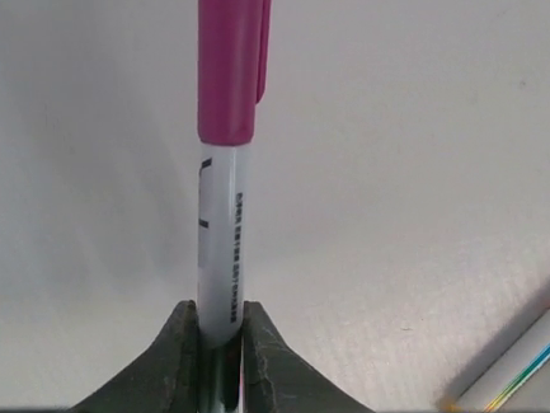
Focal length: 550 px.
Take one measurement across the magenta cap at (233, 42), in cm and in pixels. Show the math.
True size: about 1.2 cm
Edge pixels: (198, 41), (267, 43)
Apparent size = sqrt((267 - 198)^2 + (43 - 41)^2) = 69 px
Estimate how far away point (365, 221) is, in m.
0.172
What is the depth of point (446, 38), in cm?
15.6
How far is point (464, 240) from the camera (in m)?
0.171
